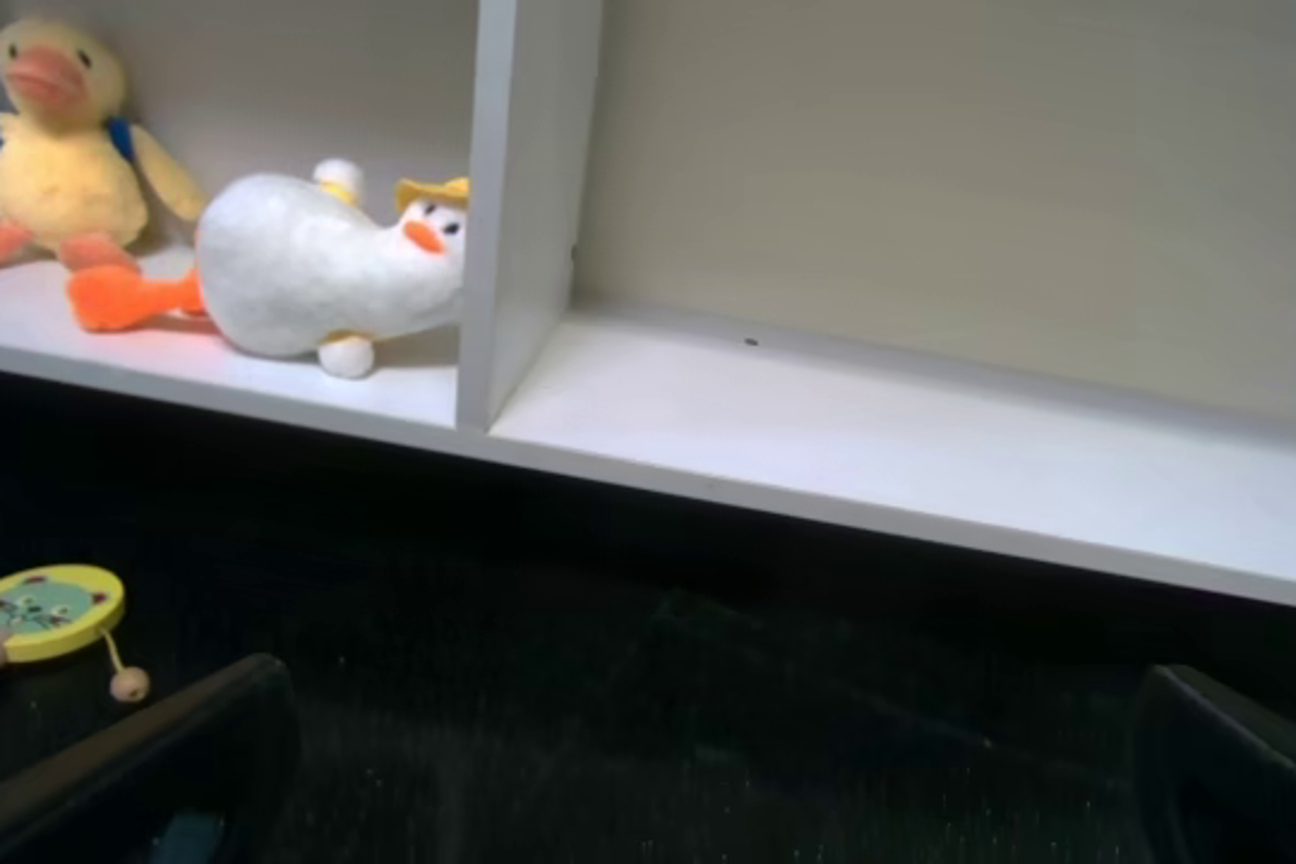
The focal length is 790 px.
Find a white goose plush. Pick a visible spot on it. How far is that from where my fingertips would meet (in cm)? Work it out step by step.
Where the fingertips would meet: pixel (672, 680), depth: about 9.9 cm
White goose plush: pixel (308, 279), depth: about 31.3 cm
Forward = object depth - fingertip depth = 31.3 - 9.9 = 21.4 cm
Right of the fingertips: about -14.5 cm
Down from the fingertips: about -9.4 cm
Total distance = sqrt(forward^2 + right^2 + down^2) = sqrt(21.4^2 + (-14.5)^2 + (-9.4)^2) = 27.5 cm
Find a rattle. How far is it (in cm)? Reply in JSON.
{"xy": [46, 610], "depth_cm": 29.3}
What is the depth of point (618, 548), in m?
0.407
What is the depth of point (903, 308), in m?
0.488
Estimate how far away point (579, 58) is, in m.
0.369
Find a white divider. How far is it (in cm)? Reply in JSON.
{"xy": [538, 34], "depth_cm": 28.2}
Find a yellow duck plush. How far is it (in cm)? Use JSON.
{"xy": [68, 154], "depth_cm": 37.7}
